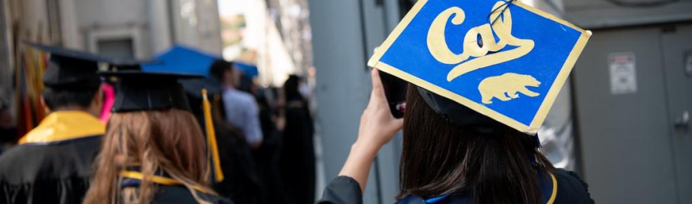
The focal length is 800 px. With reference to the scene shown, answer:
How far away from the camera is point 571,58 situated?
176 centimetres

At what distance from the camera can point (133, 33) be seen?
13.1 meters

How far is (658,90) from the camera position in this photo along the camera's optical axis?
4.67 meters

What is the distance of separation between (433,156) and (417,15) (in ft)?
1.04

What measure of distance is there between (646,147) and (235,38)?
68400 millimetres

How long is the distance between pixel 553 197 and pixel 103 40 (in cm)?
1198

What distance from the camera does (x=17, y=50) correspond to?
8.50 m

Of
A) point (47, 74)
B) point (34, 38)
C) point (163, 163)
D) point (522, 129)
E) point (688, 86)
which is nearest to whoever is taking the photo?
point (522, 129)

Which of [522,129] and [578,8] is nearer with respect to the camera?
[522,129]

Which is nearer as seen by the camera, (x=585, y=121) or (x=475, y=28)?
(x=475, y=28)

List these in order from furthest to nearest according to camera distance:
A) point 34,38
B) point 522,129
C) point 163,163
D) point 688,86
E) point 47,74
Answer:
1. point 34,38
2. point 688,86
3. point 47,74
4. point 163,163
5. point 522,129

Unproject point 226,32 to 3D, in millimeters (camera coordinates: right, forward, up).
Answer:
(-11154, 74875, 6414)

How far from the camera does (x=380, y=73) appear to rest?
2.04 metres

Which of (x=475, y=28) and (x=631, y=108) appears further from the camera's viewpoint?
(x=631, y=108)

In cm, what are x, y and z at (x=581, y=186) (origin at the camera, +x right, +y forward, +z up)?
(54, 184, -19)

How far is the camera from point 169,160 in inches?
111

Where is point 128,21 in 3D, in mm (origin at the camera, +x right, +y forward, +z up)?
(-3557, 13148, 1315)

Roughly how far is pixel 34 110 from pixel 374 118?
6.97 metres

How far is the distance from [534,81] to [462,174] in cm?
25

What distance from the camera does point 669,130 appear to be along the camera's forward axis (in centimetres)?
464

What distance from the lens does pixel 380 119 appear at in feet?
6.33

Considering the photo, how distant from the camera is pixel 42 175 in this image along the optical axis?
3412mm

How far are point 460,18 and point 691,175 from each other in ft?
11.0
